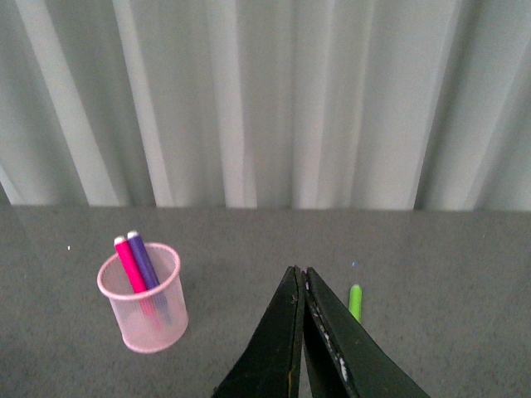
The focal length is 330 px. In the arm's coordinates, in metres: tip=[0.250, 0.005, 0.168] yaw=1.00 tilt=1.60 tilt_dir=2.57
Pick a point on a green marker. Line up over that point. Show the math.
Green marker: at (354, 303)
Going straight down, the gripper lands: below the image
Gap right in the image ~ 0.099 m
Gap up in the image ~ 0.240 m
Image right, in the arm's axes = (cos(yaw), sin(yaw)) = (cos(1.00), sin(1.00)) = (0.540, 0.841)
Image up, in the arm's axes = (-sin(yaw), cos(yaw)) = (-0.841, 0.540)
Move = gap right * image right + gap up * image up = 0.099 * (0.540, 0.841) + 0.240 * (-0.841, 0.540) = (-0.148, 0.213) m
Target = tip + move = (0.250, 0.005) + (-0.148, 0.213) = (0.102, 0.218) m
Length of the move = sqrt((-0.148)**2 + 0.213**2) = 0.259 m
Already lined up (within 0.02 m)? 0.259 >= 0.02, so no
